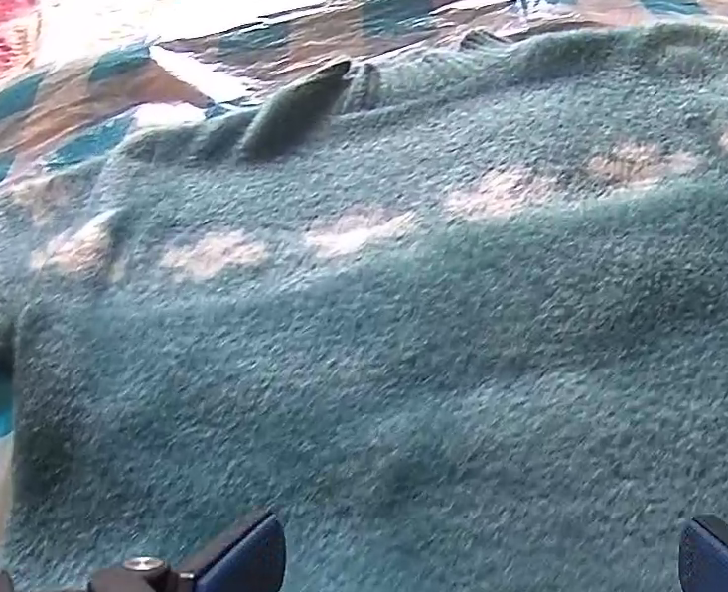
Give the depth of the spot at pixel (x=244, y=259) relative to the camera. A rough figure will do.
It's about 14 inches away.
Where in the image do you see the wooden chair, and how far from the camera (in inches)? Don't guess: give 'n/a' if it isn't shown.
n/a
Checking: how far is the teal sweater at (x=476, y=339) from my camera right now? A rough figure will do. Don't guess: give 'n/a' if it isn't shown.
I'd estimate 12 inches.
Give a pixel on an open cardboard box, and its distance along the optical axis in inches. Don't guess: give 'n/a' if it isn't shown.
n/a
